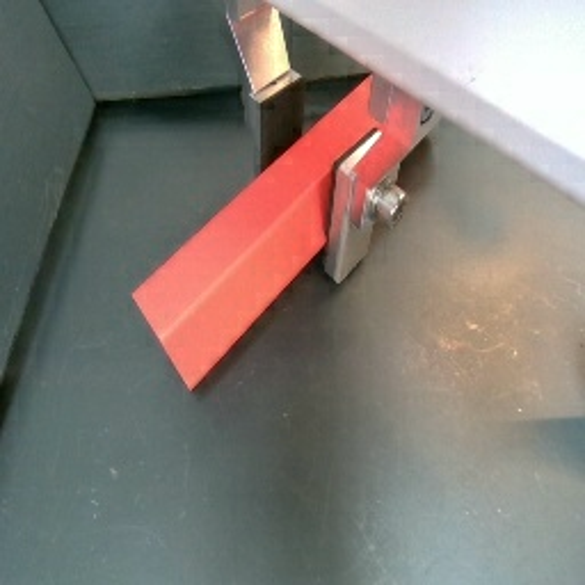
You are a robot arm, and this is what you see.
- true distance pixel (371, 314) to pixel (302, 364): 1.2 inches
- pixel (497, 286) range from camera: 5.5 inches
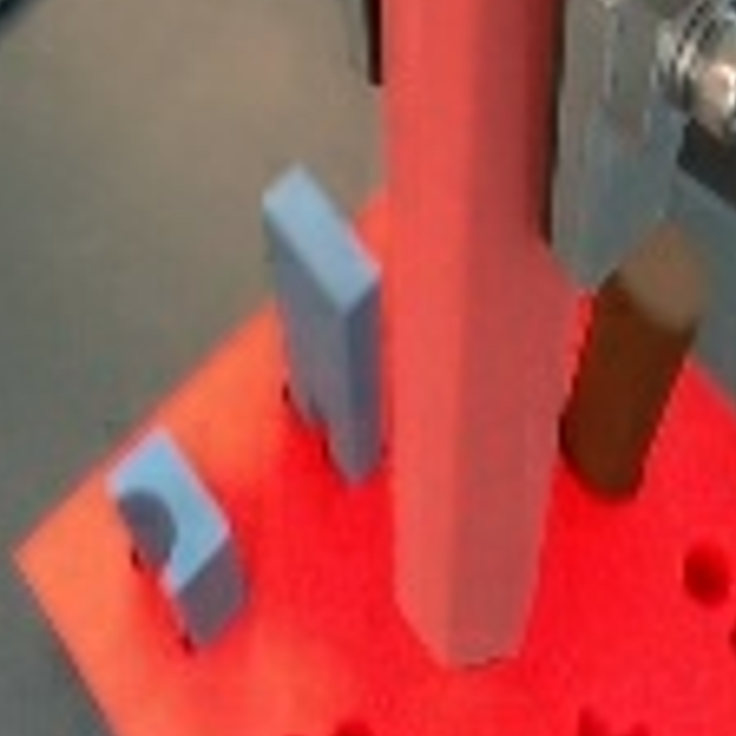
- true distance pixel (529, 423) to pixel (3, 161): 15.2 inches
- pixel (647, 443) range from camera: 13.9 inches
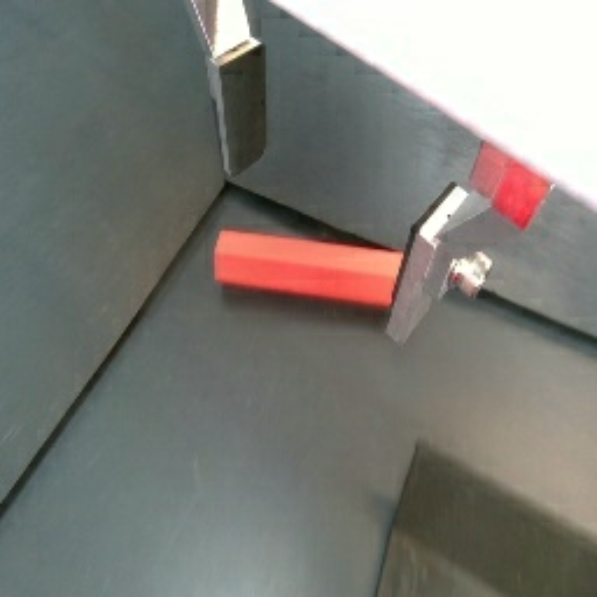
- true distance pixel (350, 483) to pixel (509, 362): 5.2 inches
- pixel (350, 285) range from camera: 10.2 inches
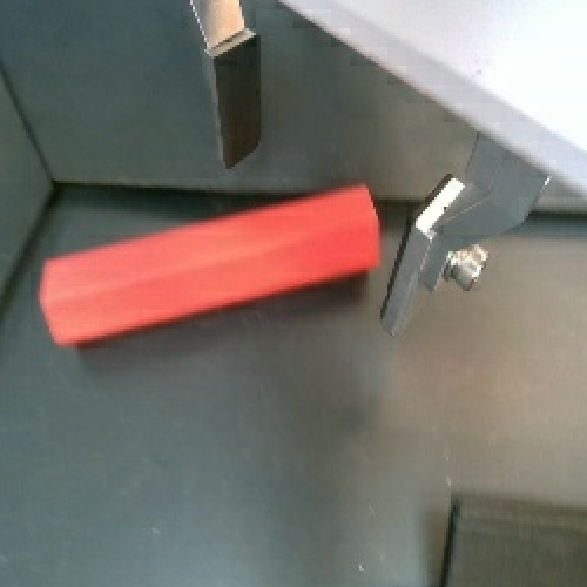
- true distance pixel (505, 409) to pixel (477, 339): 1.0 inches
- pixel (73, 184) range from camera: 8.8 inches
